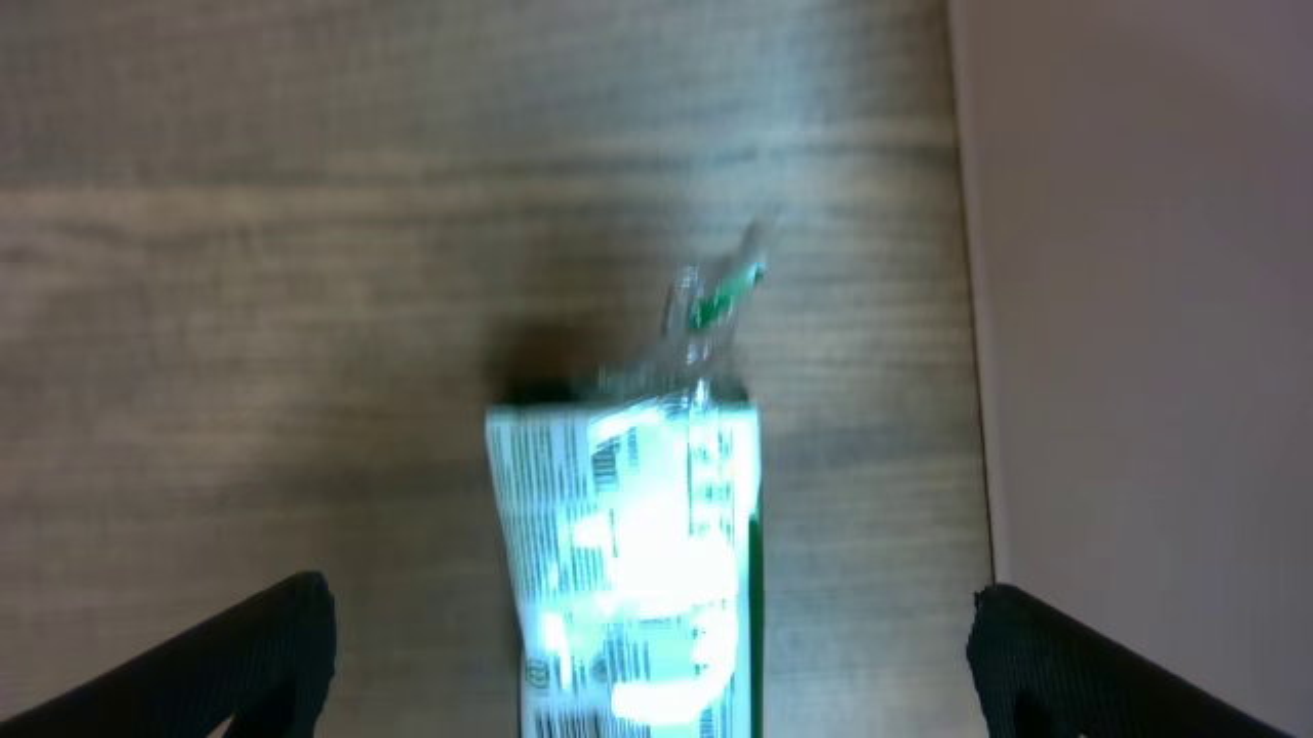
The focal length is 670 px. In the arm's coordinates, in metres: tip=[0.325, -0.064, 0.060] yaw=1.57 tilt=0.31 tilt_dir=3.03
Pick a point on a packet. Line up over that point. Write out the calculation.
Packet: pixel (622, 449)
Where the gripper would land: (646, 504)
Offset right in the picture ≈ -0.005 m
Offset up in the picture ≈ 0.012 m
Picture right, in the arm's axes = (cos(yaw), sin(yaw)) = (cos(1.57), sin(1.57)) = (0.001, 1.000)
Picture up, in the arm's axes = (-sin(yaw), cos(yaw)) = (-1.000, 0.001)
Move = offset right * picture right + offset up * picture up = -0.005 * (0.001, 1.000) + 0.012 * (-1.000, 0.001) = (-0.012, -0.005) m
Goal = tip + move = (0.325, -0.064) + (-0.012, -0.005) = (0.313, -0.069) m
Distance to move = sqrt((-0.012)^2 + (-0.005)^2) = 0.013 m
Already lined up (within 0.02 m)? 0.013 < 0.02, so yes
